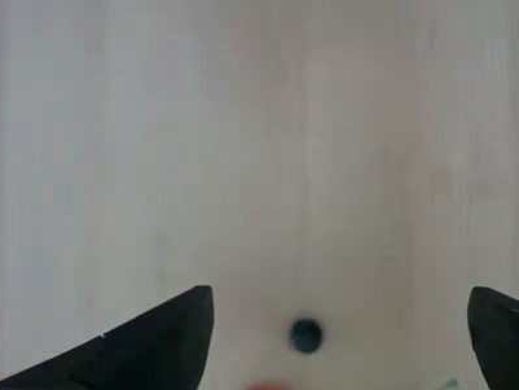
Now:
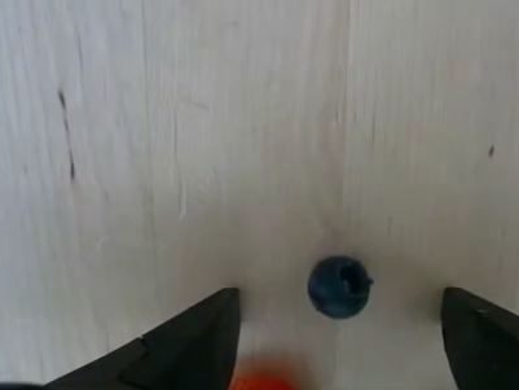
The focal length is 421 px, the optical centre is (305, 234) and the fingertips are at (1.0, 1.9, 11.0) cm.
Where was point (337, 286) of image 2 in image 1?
[305, 334]
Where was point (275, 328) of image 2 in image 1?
[268, 365]
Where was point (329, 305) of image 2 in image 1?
[300, 345]
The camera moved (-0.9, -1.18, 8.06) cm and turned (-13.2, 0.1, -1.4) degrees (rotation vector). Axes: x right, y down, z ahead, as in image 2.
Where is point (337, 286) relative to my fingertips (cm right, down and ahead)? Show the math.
Same point in image 1: (305, 334)
Lens distortion: small
Corrected for the turn = (305, 334) rotated by (13.2, -0.1, 1.4) degrees = (303, 235)
Disparity in y = 235 − 286 = -51 px
Pixels from centre = 235 − 234 = 1 px
Depth = (focal length × move down − pixels from centre × move ahead) / disparity = (421 × (-1.18) − 1 × 8.06) / (-51) = (-496.78 − 8.06) / (-51) = -504.84 / (-51) = 9.9 cm
Right of the camera = (x − centre x) × depth / focal length = (337 − 305) × 9.9 / 421 = 0.8 cm
Down from the camera = (y − centre y) × depth / focal length = (286 − 234) × 9.9 / 421 = 1.2 cm
From the fingertips = (right, down, depth) − fingertips = (0.8, 1.2, 9.9) − (1.0, 1.9, 11.0) = (-0.2, -0.7, -1.1) cm
Between the fingers? maybe
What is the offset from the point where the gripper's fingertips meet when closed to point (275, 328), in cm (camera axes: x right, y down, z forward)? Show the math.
Same point in image 1: (268, 365)
Lens distortion: small
Corrected for the turn = (268, 365) rotated by (13.2, -0.1, 1.4) degrees = (267, 263)
Disparity in y = 263 − 328 = -65 px
Pixels from centre = 263 − 234 = 29 px
Depth = (focal length × move down − pixels from centre × move ahead) / disparity = (421 × (-1.18) − 29 × 8.06) / (-65) = (-496.78 − 233.74) / (-65) = -730.52 / (-65) = 11.2 cm
Right of the camera = (x − centre x) × depth / focal length = (275 − 305) × 11.2 / 421 = -0.8 cm
Down from the camera = (y − centre y) × depth / focal length = (328 − 234) × 11.2 / 421 = 2.5 cm
From the fingertips = (right, down, depth) − fingertips = (-0.8, 2.5, 11.2) − (1.0, 1.9, 11.0) = (-1.8, 0.6, 0.2) cm
Between the fingers? yes
